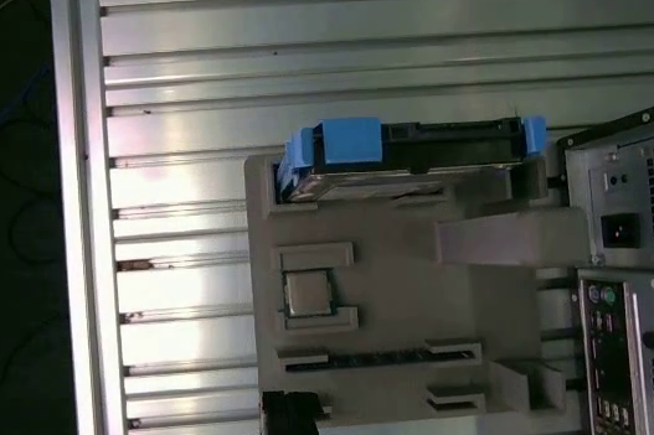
### What's the camera depth reading for the disk? [mm] Return JSON.
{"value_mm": 226}

### What would you say the width of the small square chip is? [mm] Return JSON.
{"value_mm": 33}

### Give me the range from the camera to the small square chip. [mm] Return JSON.
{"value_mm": 361}

### what depth is the grey fixture at
[mm] Return JSON.
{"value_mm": 371}

